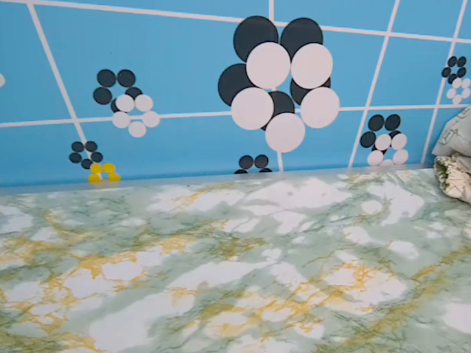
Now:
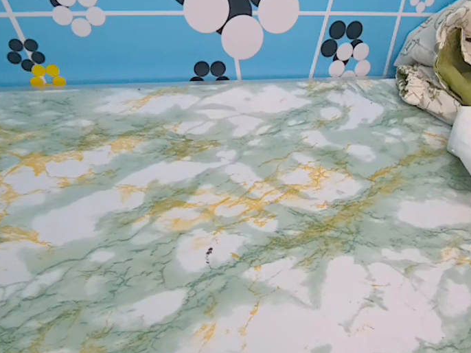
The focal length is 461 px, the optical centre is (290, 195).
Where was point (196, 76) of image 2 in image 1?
[240, 169]
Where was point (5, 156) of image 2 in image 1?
[65, 258]
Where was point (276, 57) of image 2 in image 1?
[317, 149]
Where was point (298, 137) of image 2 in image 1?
[341, 234]
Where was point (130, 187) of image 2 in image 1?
[181, 290]
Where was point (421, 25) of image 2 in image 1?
[459, 116]
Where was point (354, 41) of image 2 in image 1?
[392, 132]
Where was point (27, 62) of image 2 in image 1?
[86, 161]
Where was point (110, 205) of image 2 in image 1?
[162, 309]
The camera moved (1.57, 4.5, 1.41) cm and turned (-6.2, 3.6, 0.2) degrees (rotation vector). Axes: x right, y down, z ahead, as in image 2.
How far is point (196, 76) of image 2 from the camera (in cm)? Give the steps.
In image 1: (240, 169)
Lens distortion: small, but non-square pixels can throw off triangulation
Estimated depth ≈ 61.4 cm
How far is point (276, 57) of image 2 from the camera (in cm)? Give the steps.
In image 1: (317, 149)
Lens distortion: small, but non-square pixels can throw off triangulation
Estimated depth ≈ 63.2 cm
